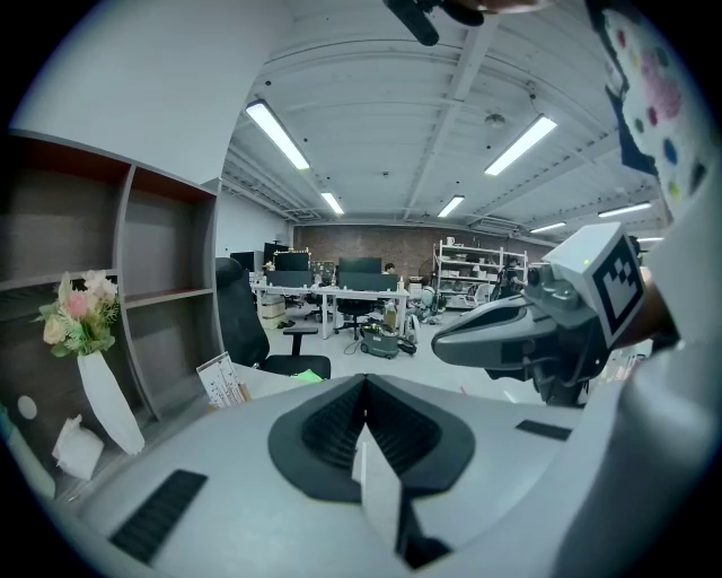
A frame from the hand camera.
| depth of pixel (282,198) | 386.0 centimeters |
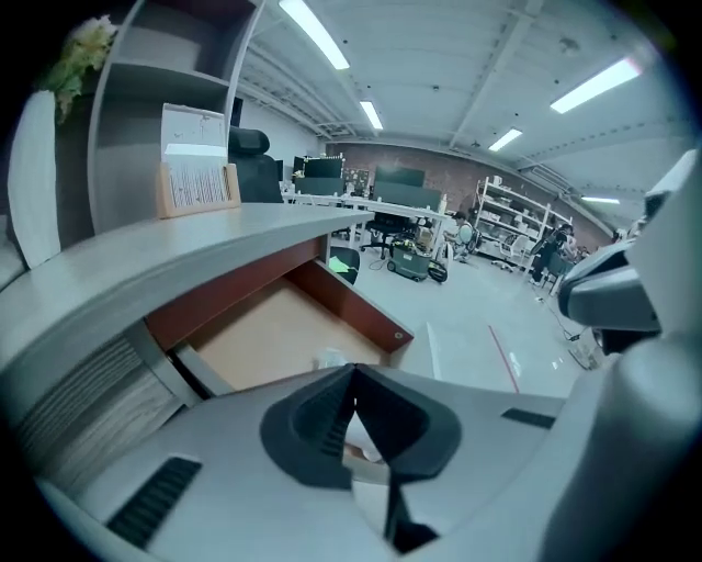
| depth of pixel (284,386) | 7.1 centimeters |
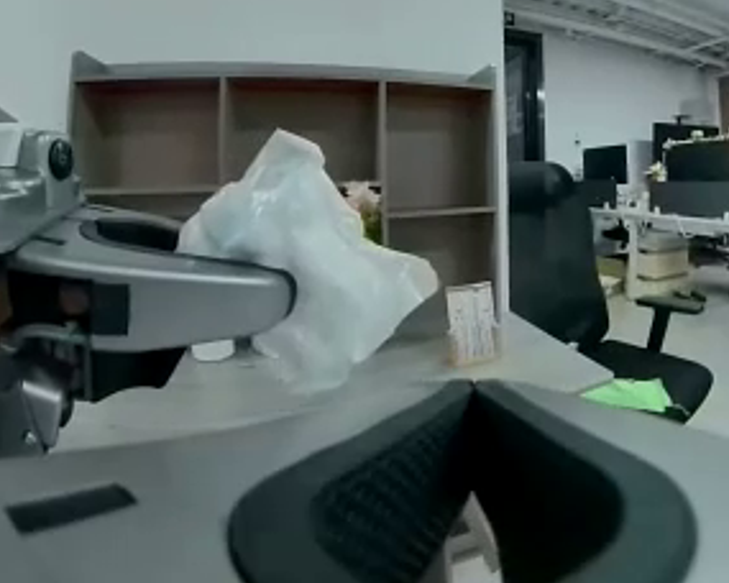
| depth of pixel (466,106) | 83.6 centimeters |
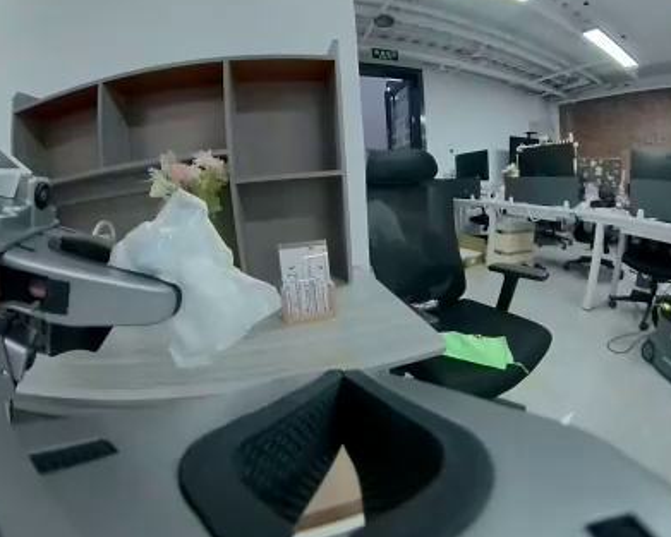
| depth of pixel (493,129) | 353.6 centimeters |
